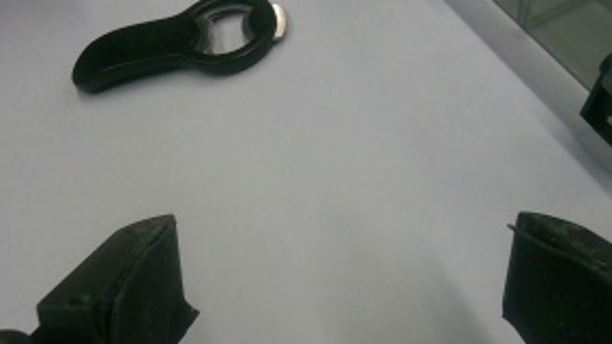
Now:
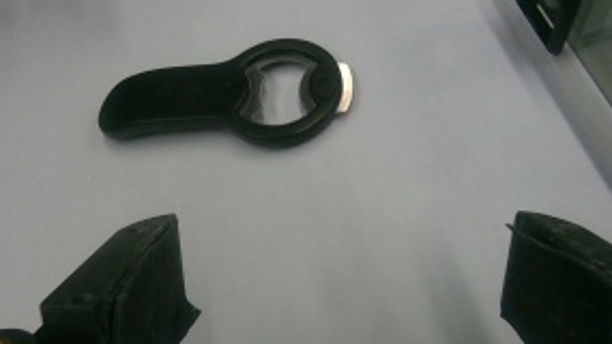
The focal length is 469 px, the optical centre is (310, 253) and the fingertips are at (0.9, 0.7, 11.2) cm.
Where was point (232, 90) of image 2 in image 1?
[185, 33]
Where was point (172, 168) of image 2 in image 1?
[141, 105]
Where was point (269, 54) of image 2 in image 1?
[214, 5]
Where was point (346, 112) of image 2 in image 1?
[282, 37]
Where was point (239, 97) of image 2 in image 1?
[191, 38]
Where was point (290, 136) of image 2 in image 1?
[238, 59]
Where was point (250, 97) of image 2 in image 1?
[201, 38]
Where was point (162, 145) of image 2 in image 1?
[129, 89]
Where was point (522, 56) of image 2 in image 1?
out of view
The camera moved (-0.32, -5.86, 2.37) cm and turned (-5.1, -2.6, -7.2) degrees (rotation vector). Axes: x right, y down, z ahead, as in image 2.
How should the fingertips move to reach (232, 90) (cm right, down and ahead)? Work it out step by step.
Same point in image 1: (185, 33)
Lens distortion: small
With the camera's turn undone = (185, 33) rotated by (5.1, 2.6, 7.2) degrees = (234, -31)
Shift in y = -31 − 90 = -121 px
Pixels from centre = -31 − 253 = -284 px
Depth = (focal length × move down − pixels from centre × move ahead) ÷ shift = (469 × (-5.86) − (-284) × 2.37) ÷ (-121) = (-2748.34 − (-673.08)) ÷ (-121) = -2075.26 ÷ (-121) = 17.2 cm
Right of the camera = (x − centre x) × depth ÷ focal length = (232 − 310) × 17.2 ÷ 469 = -2.9 cm
Down from the camera = (y − centre y) × depth ÷ focal length = (90 − 253) × 17.2 ÷ 469 = -6.0 cm
From the fingertips = (right, down, depth) − fingertips = (-2.9, -6.0, 17.2) − (0.9, 0.7, 11.2) = (-3.8, -6.7, 6.0) cm
Is that point where the fingertips would close? no
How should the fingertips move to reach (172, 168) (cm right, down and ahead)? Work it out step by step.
Same point in image 1: (141, 105)
Lens distortion: small
With the camera's turn undone = (141, 105) rotated by (5.1, 2.6, 7.2) degrees = (182, 41)
Shift in y = 41 − 168 = -127 px
Pixels from centre = 41 − 253 = -212 px
Depth = (focal length × move down − pixels from centre × move ahead) ÷ shift = (469 × (-5.86) − (-212) × 2.37) ÷ (-127) = (-2748.34 − (-502.44)) ÷ (-127) = -2245.9 ÷ (-127) = 17.7 cm
Right of the camera = (x − centre x) × depth ÷ focal length = (172 − 310) × 17.7 ÷ 469 = -5.2 cm
Down from the camera = (y − centre y) × depth ÷ focal length = (168 − 253) × 17.7 ÷ 469 = -3.2 cm
From the fingertips = (right, down, depth) − fingertips = (-5.2, -3.2, 17.7) − (0.9, 0.7, 11.2) = (-6.1, -3.9, 6.5) cm
Is that point where the fingertips would close? no
